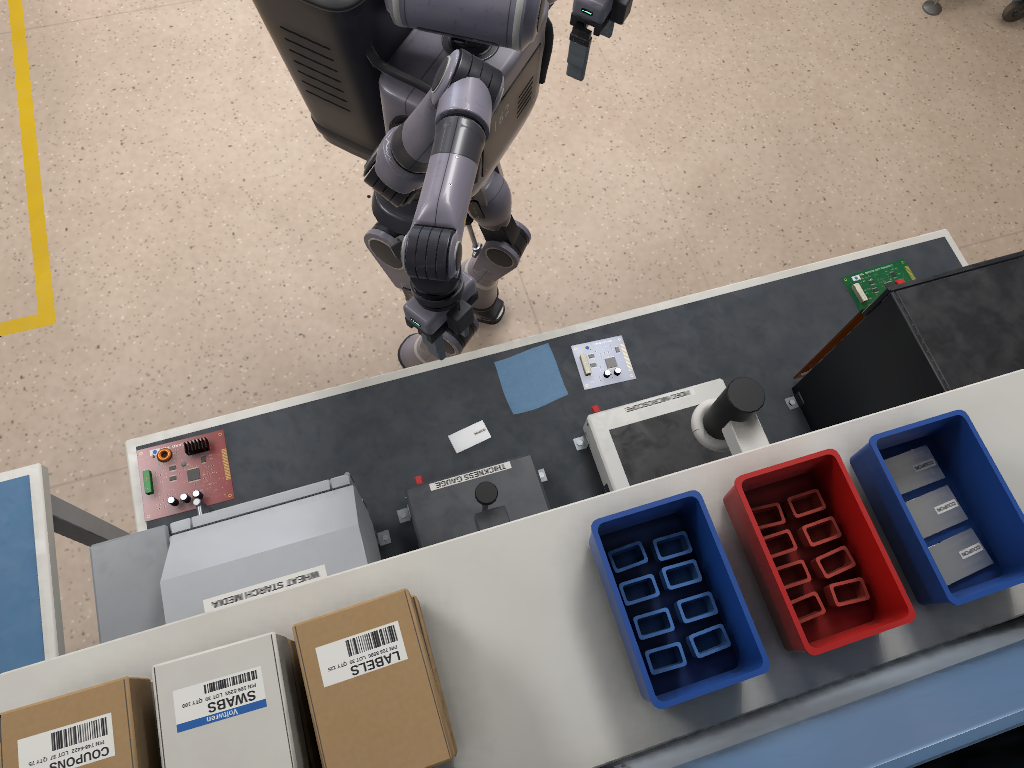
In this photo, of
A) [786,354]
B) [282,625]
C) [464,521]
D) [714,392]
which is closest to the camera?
[282,625]

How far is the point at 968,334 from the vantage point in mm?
1178

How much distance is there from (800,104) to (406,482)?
7.811 ft

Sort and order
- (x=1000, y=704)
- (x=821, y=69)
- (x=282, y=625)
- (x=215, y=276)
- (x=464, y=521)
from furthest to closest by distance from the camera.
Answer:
(x=821, y=69) > (x=215, y=276) > (x=464, y=521) > (x=282, y=625) > (x=1000, y=704)

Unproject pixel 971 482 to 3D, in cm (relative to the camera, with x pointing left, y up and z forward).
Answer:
(-48.0, -10.3, 80.6)

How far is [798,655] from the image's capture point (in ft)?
2.470

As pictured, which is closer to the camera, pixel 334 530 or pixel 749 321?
pixel 334 530

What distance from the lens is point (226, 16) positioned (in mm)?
2993

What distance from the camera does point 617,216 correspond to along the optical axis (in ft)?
8.984

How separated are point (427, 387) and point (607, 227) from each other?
1409mm

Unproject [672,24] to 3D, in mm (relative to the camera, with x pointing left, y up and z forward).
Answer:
(-646, 1446, 3106)

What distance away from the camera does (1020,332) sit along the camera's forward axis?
1.185 meters

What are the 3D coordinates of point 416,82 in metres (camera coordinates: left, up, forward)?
(0.158, 0.500, 1.281)

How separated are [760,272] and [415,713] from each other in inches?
92.76

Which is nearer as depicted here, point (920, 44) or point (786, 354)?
point (786, 354)

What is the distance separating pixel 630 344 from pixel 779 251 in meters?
1.385

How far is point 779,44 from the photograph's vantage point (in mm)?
3096

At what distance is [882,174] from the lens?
9.431ft

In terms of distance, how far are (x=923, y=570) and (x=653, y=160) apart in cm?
232.1

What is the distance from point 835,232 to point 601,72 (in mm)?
1072

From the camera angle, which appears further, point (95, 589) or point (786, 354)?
point (786, 354)

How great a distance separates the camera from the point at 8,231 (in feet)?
8.470

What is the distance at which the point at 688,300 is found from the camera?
1636 mm
